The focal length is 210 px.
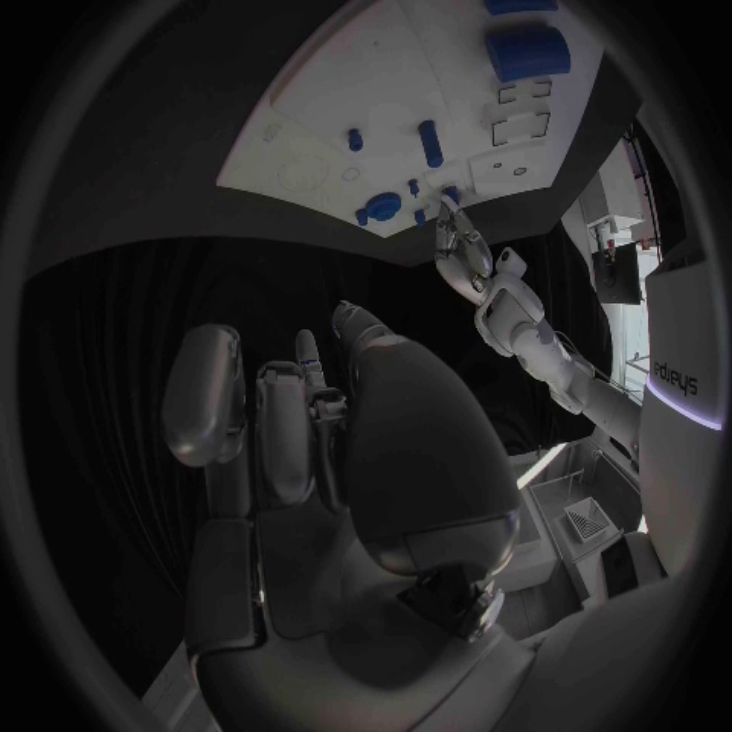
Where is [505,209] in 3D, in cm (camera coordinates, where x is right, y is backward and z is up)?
(33.7, -35.5, 29.2)

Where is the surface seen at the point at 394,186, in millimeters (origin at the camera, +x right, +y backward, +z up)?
(50, -264, 217)

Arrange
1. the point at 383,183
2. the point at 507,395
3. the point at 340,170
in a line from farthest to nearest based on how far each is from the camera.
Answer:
the point at 507,395
the point at 383,183
the point at 340,170

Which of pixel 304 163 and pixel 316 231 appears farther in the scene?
pixel 316 231

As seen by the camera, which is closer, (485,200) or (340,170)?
(340,170)

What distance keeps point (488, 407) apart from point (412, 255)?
0.823 m

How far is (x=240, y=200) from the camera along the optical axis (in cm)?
20.7

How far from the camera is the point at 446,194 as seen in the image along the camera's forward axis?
0.271 meters

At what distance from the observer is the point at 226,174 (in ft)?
0.498

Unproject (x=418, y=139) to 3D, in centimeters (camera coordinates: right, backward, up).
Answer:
(5.9, -15.8, 18.8)

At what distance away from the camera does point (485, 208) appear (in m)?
0.355

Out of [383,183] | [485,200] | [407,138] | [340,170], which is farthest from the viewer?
[485,200]

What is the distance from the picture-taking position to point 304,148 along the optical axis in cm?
16.0

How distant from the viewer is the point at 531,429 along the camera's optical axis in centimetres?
102.1

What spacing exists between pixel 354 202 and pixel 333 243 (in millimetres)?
167

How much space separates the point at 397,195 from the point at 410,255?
1.387 feet

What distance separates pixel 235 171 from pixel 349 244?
0.355 metres

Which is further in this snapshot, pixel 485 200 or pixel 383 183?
pixel 485 200

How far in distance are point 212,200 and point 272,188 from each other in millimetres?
78

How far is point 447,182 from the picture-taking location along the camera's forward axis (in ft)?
0.822

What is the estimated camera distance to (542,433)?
3.346 feet

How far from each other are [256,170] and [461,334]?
3.395 feet

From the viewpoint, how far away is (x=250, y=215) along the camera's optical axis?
9.71 inches
